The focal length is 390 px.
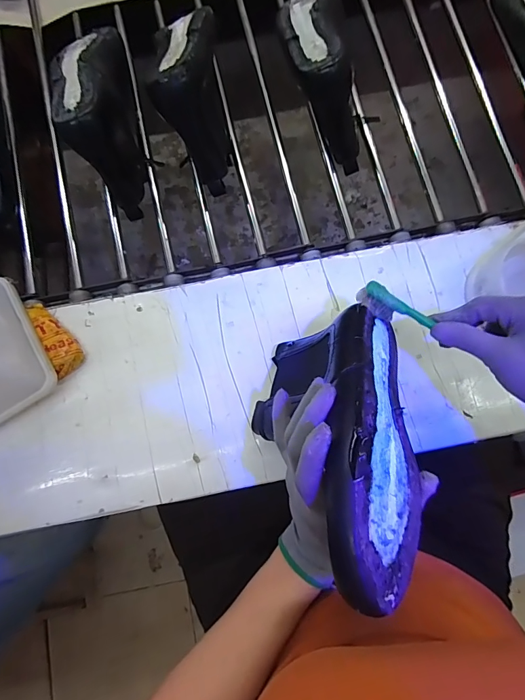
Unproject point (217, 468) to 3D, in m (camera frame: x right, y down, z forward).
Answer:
(-0.047, 0.124, 0.409)

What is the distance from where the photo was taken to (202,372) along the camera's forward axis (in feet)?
1.41

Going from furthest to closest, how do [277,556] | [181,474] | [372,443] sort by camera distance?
[181,474]
[277,556]
[372,443]

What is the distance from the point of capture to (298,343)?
403 mm

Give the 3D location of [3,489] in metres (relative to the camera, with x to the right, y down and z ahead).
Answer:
(-0.272, 0.146, 0.408)

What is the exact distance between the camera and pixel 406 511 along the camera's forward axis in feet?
0.83

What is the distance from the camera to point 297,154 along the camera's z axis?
0.69 meters

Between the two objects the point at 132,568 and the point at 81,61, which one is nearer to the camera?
the point at 81,61

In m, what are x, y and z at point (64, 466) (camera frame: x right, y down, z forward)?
(-0.209, 0.123, 0.410)

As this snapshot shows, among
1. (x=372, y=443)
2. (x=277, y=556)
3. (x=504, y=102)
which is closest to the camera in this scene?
(x=372, y=443)

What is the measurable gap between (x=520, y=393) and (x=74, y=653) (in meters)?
1.33

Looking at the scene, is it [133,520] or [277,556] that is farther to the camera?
[133,520]

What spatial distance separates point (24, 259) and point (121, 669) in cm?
119.5

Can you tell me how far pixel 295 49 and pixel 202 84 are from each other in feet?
0.39

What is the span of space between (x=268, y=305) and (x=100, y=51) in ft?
1.21

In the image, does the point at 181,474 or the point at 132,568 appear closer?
the point at 181,474

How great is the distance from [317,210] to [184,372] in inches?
15.90

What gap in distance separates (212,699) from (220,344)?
302 millimetres

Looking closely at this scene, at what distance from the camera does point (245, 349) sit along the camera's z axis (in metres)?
0.43

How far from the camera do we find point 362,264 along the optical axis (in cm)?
44.8

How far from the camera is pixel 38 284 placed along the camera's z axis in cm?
49.5

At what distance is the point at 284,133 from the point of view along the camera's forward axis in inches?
27.34

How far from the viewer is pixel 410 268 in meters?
0.45
